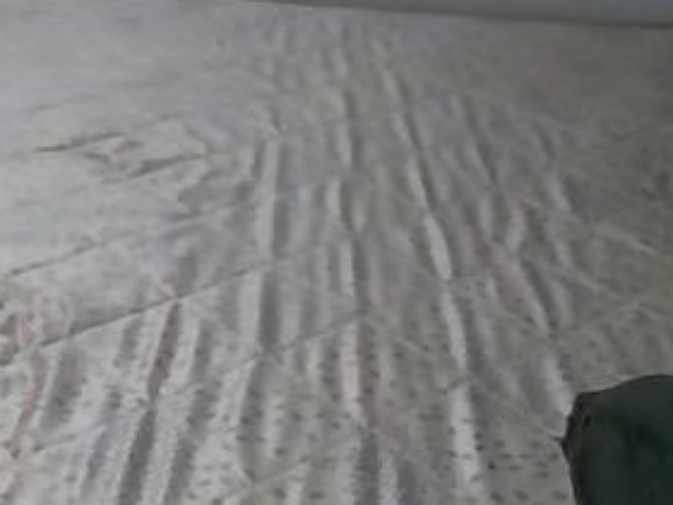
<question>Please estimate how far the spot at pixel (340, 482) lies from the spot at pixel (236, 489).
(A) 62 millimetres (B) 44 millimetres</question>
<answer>(A) 62 millimetres</answer>
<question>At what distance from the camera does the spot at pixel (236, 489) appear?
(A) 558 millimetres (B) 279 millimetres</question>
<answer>(A) 558 millimetres</answer>
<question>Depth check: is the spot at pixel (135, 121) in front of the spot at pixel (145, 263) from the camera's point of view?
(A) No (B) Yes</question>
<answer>(A) No</answer>
